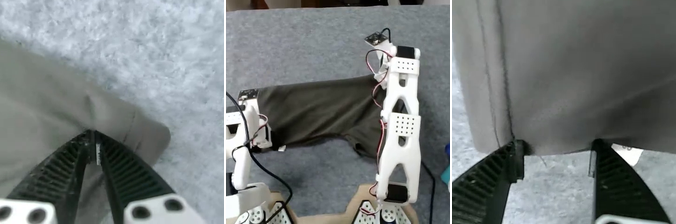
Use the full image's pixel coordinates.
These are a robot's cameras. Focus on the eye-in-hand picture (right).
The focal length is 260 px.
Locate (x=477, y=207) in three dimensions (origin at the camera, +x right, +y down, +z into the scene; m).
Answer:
(-0.028, 0.031, 0.084)

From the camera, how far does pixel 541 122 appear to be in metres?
0.126

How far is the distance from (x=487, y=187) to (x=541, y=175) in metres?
0.055

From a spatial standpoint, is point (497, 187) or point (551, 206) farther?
point (551, 206)

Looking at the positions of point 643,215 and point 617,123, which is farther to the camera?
point 617,123

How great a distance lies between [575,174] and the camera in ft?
0.480

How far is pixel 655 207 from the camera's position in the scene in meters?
0.089

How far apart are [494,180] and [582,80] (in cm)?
5.5

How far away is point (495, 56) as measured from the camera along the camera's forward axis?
105 mm

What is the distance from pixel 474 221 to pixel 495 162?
3.3cm

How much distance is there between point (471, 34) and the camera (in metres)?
0.100

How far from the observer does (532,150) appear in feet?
0.434

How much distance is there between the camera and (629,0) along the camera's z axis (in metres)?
0.101

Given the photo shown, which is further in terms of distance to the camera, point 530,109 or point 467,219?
point 530,109

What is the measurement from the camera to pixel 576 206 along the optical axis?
16.2 cm

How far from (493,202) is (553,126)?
0.049 meters

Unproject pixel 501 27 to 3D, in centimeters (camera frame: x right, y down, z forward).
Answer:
(-2.4, -3.3, 9.9)

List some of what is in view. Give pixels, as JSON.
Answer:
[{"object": "small white label", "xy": [626, 153]}]
